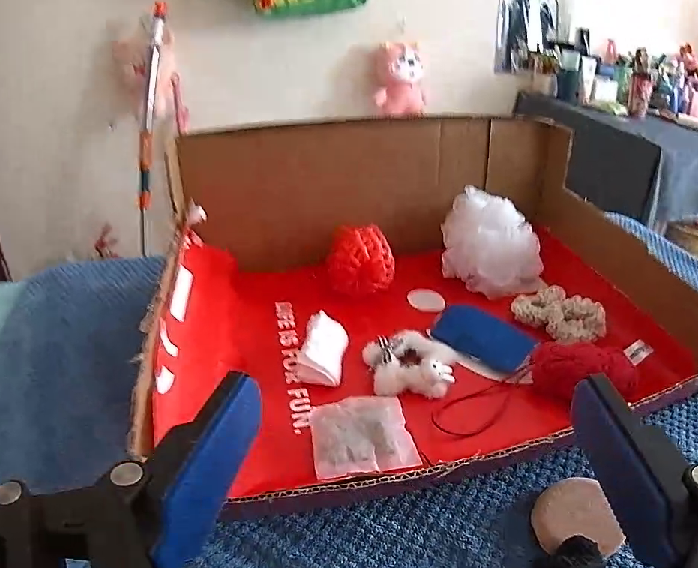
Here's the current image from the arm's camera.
> Tell me the distance between the surface at (235, 94) and the surface at (380, 168).
40.1 inches
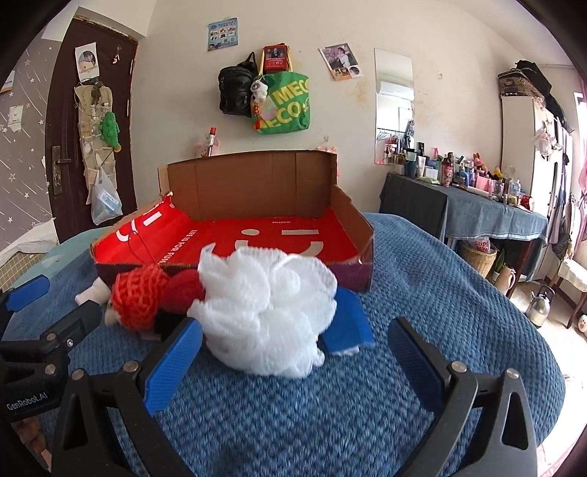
> Tell me the distance between the surface at (353, 163) and the surface at (201, 241).
49.7 inches
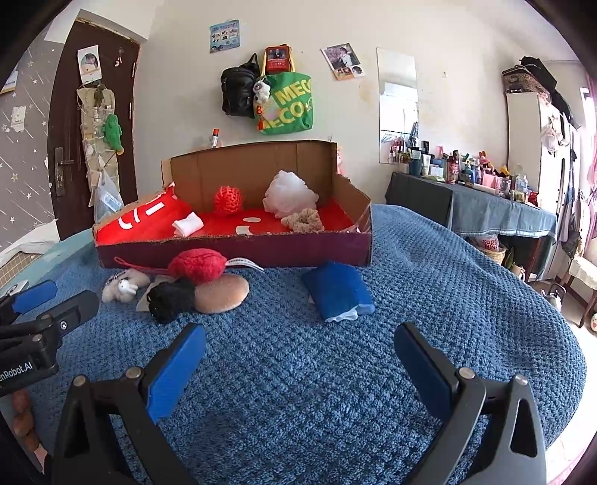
> Tell me the distance between the surface at (373, 133) and the surface at (207, 84).
45.0 inches
